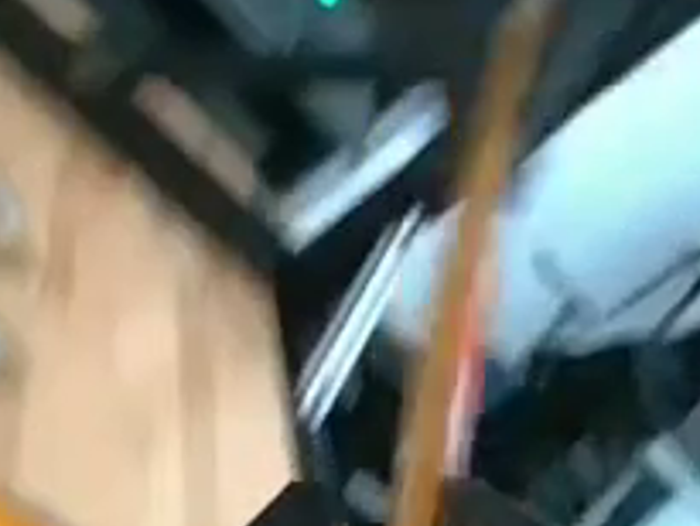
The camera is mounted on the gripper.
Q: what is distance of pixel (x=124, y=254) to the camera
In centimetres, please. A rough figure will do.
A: Somewhere near 61 cm.
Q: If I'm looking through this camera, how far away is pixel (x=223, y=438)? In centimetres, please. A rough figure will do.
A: That's 57 cm.
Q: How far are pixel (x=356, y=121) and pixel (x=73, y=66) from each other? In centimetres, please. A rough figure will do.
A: They're about 39 cm apart.
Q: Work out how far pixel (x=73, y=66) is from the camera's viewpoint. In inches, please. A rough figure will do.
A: About 26 in from the camera.
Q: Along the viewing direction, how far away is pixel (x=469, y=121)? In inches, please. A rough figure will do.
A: It's about 6 in away.
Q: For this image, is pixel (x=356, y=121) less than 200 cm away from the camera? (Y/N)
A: Y
